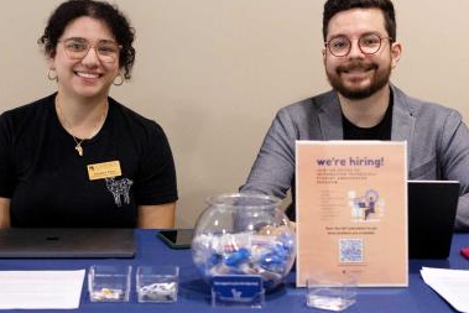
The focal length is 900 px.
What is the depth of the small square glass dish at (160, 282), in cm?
155.5
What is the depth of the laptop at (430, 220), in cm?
170.6
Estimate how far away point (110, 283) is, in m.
1.558
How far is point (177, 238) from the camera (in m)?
1.910
